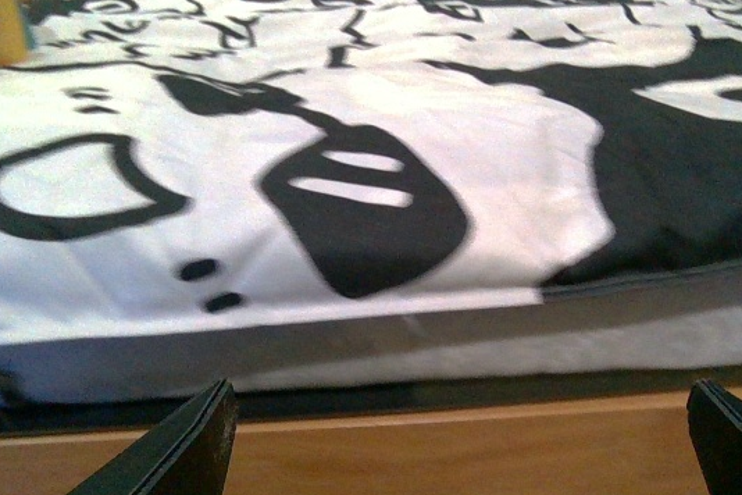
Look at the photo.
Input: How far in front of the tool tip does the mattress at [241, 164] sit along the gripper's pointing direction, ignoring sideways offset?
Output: about 13.2 centimetres
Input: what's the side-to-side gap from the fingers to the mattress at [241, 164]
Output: left 7.5 centimetres
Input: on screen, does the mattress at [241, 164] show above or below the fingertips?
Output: above
